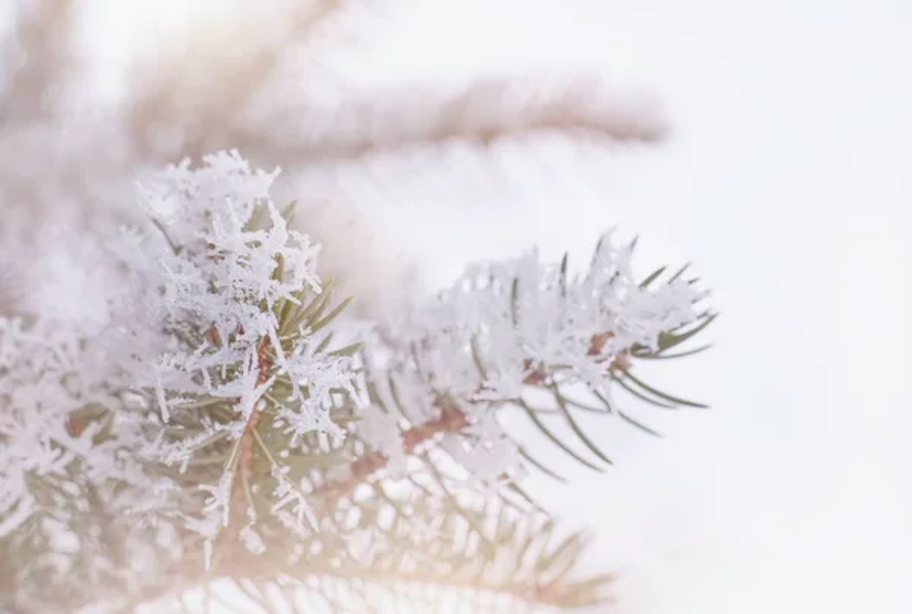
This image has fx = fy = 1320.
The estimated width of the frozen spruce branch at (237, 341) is 1.4 inches.
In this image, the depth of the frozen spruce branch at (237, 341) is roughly 9.6 inches.
